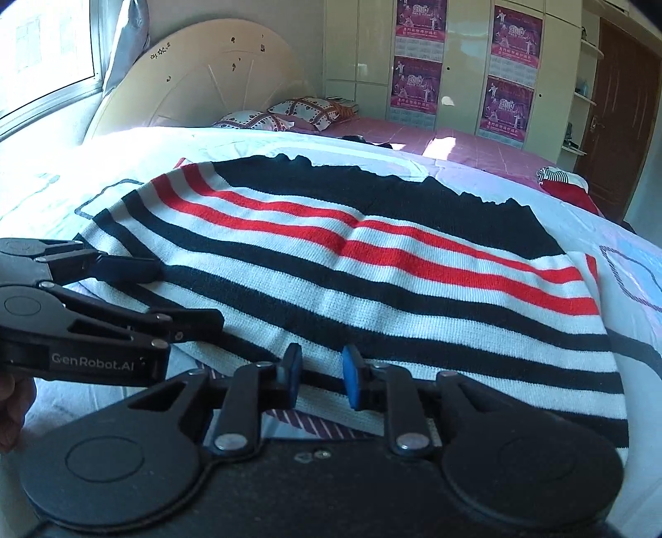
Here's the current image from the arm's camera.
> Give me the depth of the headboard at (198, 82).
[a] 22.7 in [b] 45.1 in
b
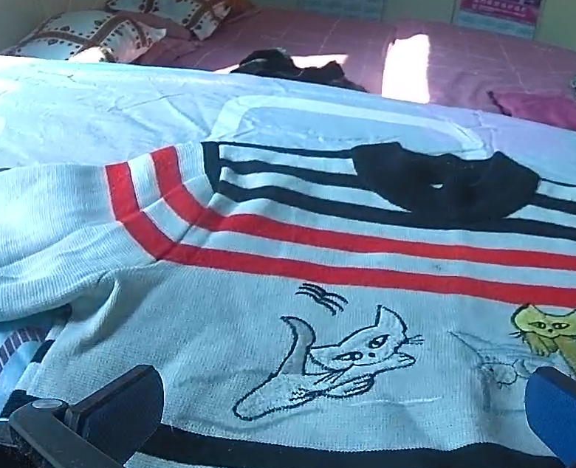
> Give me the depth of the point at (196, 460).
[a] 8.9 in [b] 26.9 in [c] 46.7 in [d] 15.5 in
a
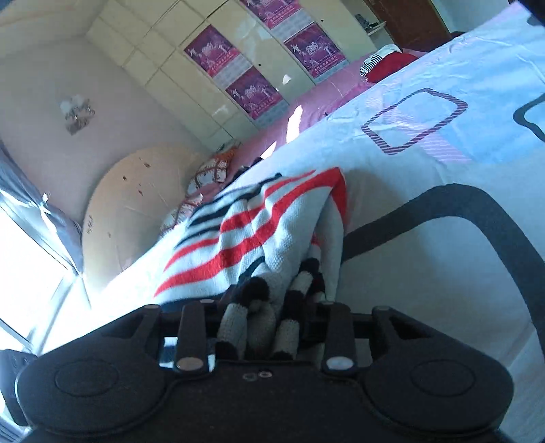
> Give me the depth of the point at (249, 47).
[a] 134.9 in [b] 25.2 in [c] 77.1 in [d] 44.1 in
c
